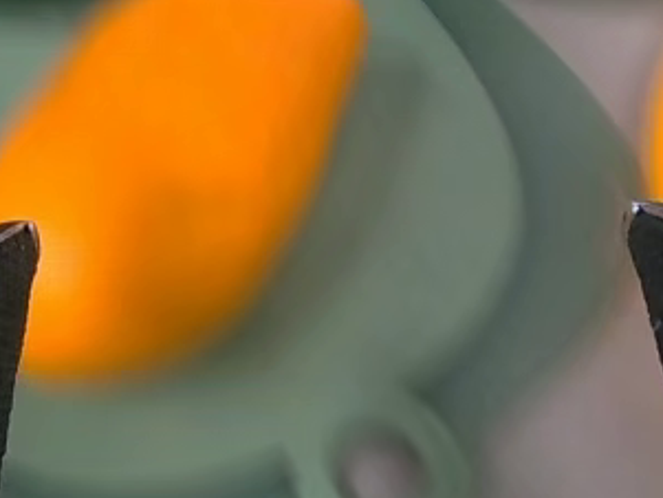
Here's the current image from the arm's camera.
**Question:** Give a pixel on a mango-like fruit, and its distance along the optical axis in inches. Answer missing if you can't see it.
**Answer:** (164, 148), 6.3in

